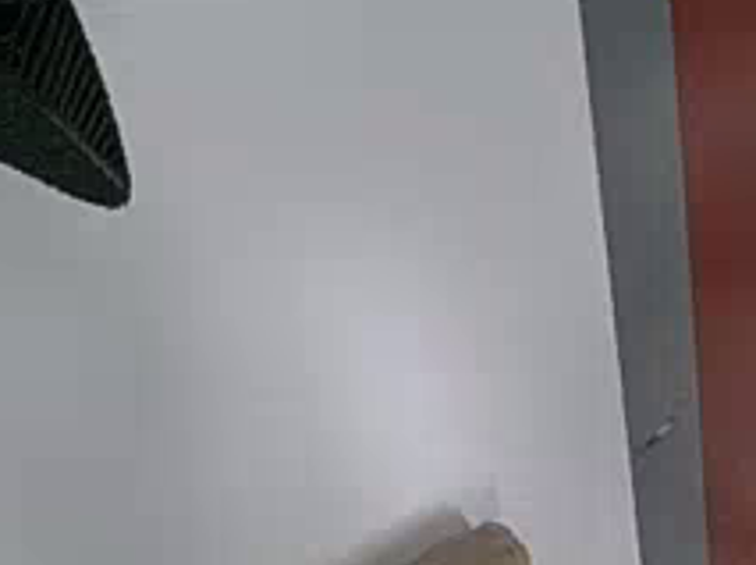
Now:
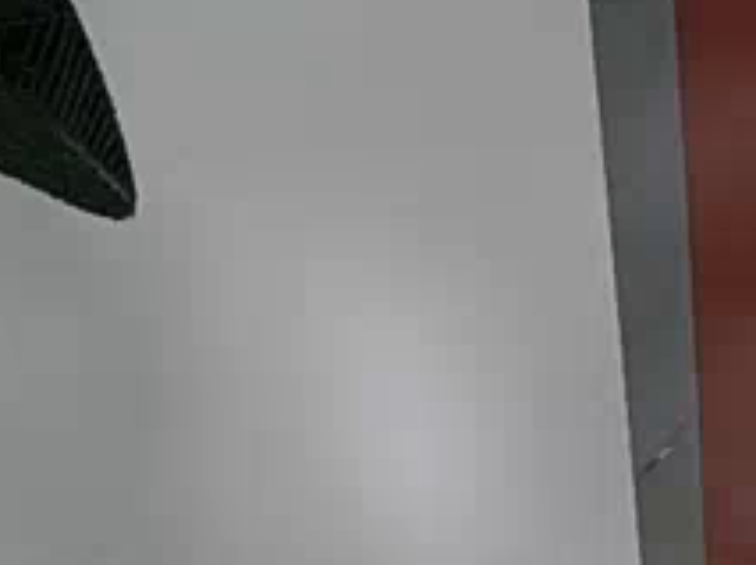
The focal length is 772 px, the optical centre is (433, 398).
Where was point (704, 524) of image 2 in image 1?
[705, 501]
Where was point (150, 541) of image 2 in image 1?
[123, 465]
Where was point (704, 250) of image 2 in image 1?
[701, 225]
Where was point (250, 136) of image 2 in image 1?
[217, 46]
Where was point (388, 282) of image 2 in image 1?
[366, 208]
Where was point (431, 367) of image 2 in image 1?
[413, 299]
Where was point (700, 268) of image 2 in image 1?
[698, 243]
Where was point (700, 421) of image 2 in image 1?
[700, 398]
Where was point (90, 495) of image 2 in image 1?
[58, 414]
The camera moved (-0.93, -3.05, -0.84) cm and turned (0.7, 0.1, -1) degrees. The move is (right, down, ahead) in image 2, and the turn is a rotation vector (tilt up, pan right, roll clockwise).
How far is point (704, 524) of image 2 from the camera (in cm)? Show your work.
Match in image 1: (705, 501)
Lens distortion: small
Without the rotation = (705, 501) rotated by (-0.7, -0.1, 1) degrees = (702, 515)
Shift in y = 515 - 524 = -9 px, too small to triangulate
Depth ≈ 261.1 cm
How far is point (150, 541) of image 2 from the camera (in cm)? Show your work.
Match in image 1: (123, 465)
Lens distortion: small
Without the rotation = (123, 465) rotated by (-0.7, -0.1, 1) degrees = (120, 469)
Shift in y = 469 - 541 = -72 px
Pixels from centre = 469 - 398 = 71 px
Depth = (focal length · move down - pixels from centre · move ahead) / shift = (772 · (-3.05) - 71 · (-0.84)) / (-72) = (-2354.6 - (-59.64)) / (-72) = -2294.96 / (-72) = 31.9 cm
